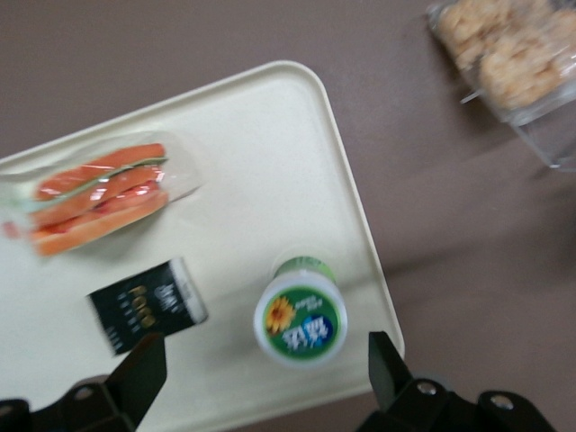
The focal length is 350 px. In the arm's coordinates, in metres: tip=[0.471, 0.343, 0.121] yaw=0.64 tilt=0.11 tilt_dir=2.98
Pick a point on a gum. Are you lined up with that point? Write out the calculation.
Gum: pixel (300, 319)
Spot straight below the gripper: (280, 307)
Offset right in the image ≈ 0.011 m
Offset up in the image ≈ -0.007 m
Image right, in the arm's axes = (cos(yaw), sin(yaw)) = (cos(0.64), sin(0.64)) = (0.802, 0.597)
Image up, in the arm's axes = (-sin(yaw), cos(yaw)) = (-0.597, 0.802)
Move = offset right · image right + offset up · image up = 0.011 · (0.802, 0.597) + (-0.007) · (-0.597, 0.802) = (0.013, 0.001) m
Target = tip + move = (0.471, 0.343) + (0.013, 0.001) = (0.484, 0.344) m
Length of the move = √(0.013² + 0.001²) = 0.013 m
Lined up (within 0.02 m)? 0.013 < 0.02, so yes
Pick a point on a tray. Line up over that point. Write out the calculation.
Tray: pixel (252, 162)
Spot straight below the gripper: (280, 307)
Offset right in the image ≈ -0.031 m
Offset up in the image ≈ 0.091 m
Image right, in the arm's axes = (cos(yaw), sin(yaw)) = (cos(0.64), sin(0.64)) = (0.802, 0.597)
Image up, in the arm's axes = (-sin(yaw), cos(yaw)) = (-0.597, 0.802)
Move = offset right · image right + offset up · image up = -0.031 · (0.802, 0.597) + 0.091 · (-0.597, 0.802) = (-0.079, 0.054) m
Target = tip + move = (0.471, 0.343) + (-0.079, 0.054) = (0.392, 0.397) m
Length of the move = √((-0.079)² + 0.054²) = 0.096 m
Lined up already (within 0.02 m)? 0.096 ≥ 0.02, so no
